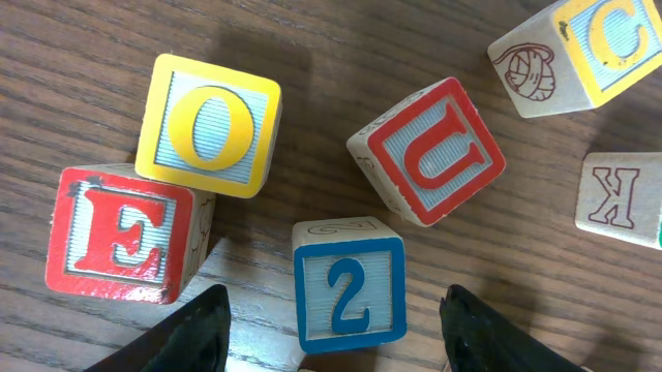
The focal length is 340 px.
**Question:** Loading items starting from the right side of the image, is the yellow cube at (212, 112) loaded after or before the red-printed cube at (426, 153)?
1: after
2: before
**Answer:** 1

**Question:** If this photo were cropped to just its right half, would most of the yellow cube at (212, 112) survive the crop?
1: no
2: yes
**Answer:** 1

